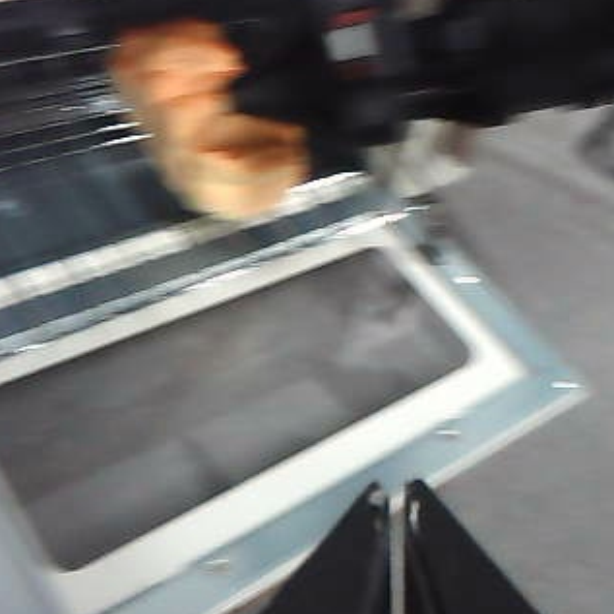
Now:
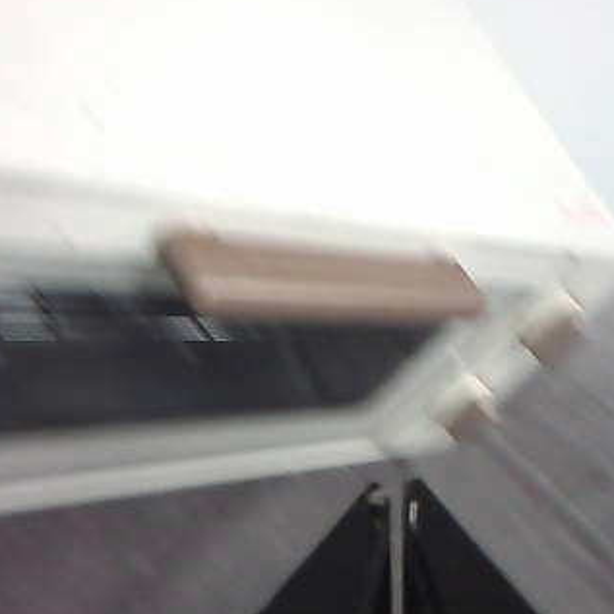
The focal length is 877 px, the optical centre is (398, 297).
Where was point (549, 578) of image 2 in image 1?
[612, 270]
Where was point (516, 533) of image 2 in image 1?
[571, 239]
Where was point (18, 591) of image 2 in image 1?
[84, 393]
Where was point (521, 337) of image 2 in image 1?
hidden
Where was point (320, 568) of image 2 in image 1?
on the gripper
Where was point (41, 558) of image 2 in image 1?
[98, 364]
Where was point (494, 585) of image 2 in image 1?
on the gripper
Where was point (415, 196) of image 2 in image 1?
out of view
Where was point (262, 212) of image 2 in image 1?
out of view
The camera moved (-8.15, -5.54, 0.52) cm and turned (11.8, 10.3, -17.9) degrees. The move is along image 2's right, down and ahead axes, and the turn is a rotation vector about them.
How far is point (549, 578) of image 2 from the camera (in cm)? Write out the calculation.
Same point in image 1: (612, 270)
Lens distortion: small
Corrected for the turn = (612, 270) rotated by (-11.8, -10.3, 17.9) degrees = (425, 491)
Parallax in x = 425 - 549 = -124 px
Pixels from centre = 425 - 398 = 27 px
Depth = (focal length × move right - pixels from centre × move ahead) / parallax = (877 × (-8.15) - 27 × 0.52) / (-124) = (-7147.55 - 14.04) / (-124) = -7161.59 / (-124) = 57.8 cm
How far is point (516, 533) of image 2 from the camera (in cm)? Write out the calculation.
Same point in image 1: (571, 239)
Lens distortion: small
Corrected for the turn = (571, 239) rotated by (-11.8, -10.3, 17.9) degrees = (396, 449)
Parallax in x = 396 - 516 = -120 px
Pixels from centre = 396 - 398 = -2 px
Depth = (focal length × move right - pixels from centre × move ahead) / parallax = (877 × (-8.15) - (-2) × 0.52) / (-120) = (-7147.55 - (-1.04)) / (-120) = -7146.51 / (-120) = 59.6 cm
